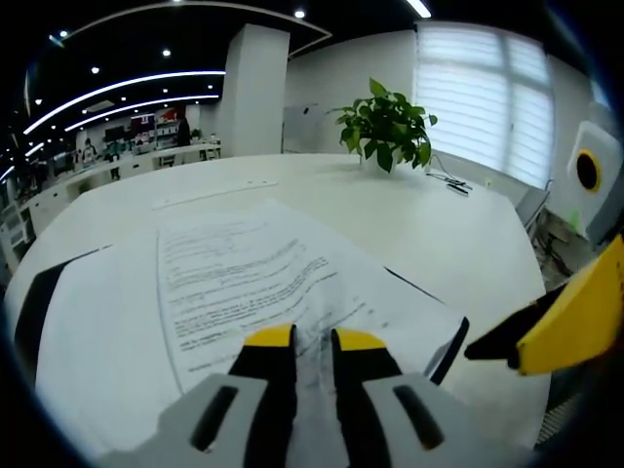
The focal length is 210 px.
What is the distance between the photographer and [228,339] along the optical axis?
0.345 feet

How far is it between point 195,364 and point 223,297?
5.8cm

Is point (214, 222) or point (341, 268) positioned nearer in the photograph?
point (341, 268)

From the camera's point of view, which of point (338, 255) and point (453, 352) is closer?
point (453, 352)

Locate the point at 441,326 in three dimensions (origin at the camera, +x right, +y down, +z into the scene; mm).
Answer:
(93, 68, 119)

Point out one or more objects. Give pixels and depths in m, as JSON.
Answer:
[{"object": "printed page", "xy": [244, 267], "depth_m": 0.170}]

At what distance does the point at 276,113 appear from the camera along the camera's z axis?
2521mm

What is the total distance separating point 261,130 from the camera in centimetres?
250.4

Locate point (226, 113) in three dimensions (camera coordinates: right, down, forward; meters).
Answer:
(-1.221, -1.671, 2.311)

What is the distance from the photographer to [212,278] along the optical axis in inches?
6.01

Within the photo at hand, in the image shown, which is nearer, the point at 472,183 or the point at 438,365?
the point at 438,365

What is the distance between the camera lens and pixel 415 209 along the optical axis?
38.8cm

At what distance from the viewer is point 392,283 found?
0.536ft

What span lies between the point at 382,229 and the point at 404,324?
17.8cm

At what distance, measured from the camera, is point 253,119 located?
7.652 feet

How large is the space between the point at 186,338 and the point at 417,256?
243 mm

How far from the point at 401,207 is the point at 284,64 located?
118.57 inches

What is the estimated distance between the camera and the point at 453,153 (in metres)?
1.706
